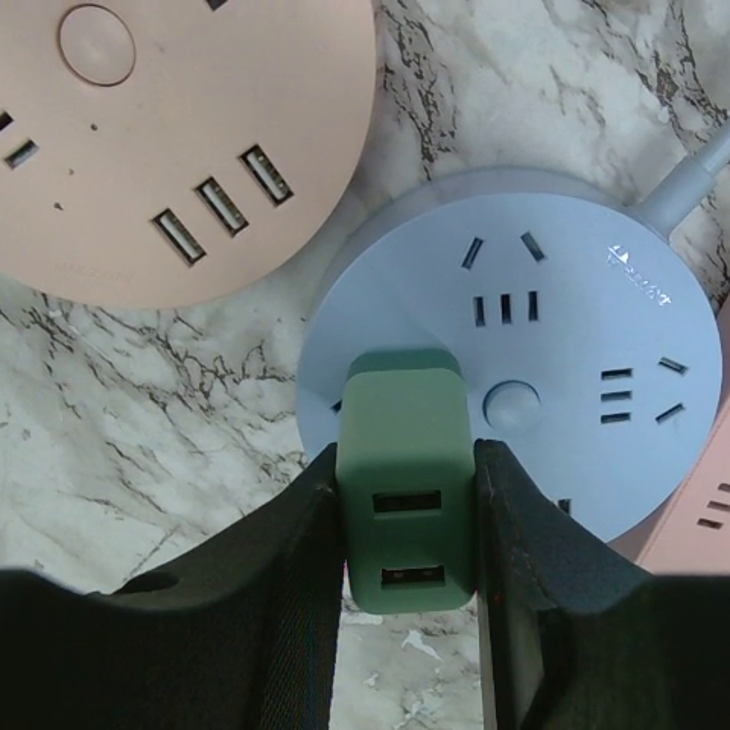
Suppose a tracker confused the two and placed the green plug at the blue round socket hub's location. In the image, is its error toward the left or right?
Answer:
Right
If the photo were rotated 360 degrees, which side would the blue round socket hub end up on, left or right?
Answer:
Right
